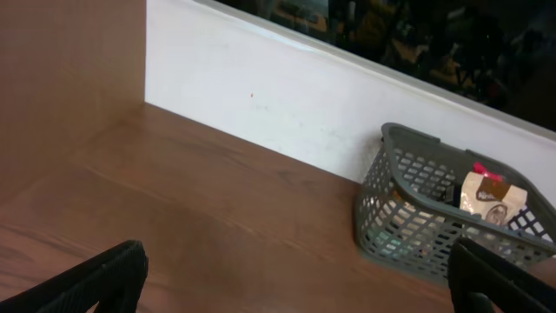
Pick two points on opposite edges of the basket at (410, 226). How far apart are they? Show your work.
True size ≈ 36.4 cm
Opposite edges: (436, 281), (481, 155)
Size in pixels = √((481 − 436)² + (281 − 155)²) = 134 px
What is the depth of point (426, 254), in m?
0.659
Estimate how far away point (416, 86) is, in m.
0.771
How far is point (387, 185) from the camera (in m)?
0.631
